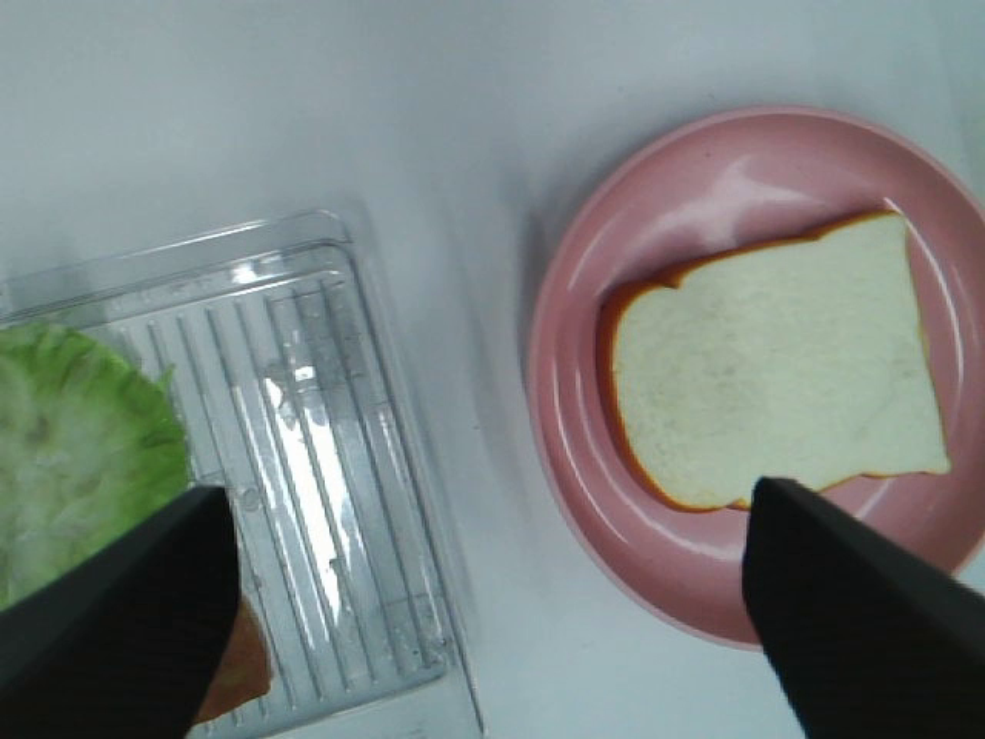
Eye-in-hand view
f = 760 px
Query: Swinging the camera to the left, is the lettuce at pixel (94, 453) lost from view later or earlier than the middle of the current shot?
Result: later
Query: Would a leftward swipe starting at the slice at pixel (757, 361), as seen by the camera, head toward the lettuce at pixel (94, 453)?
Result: yes
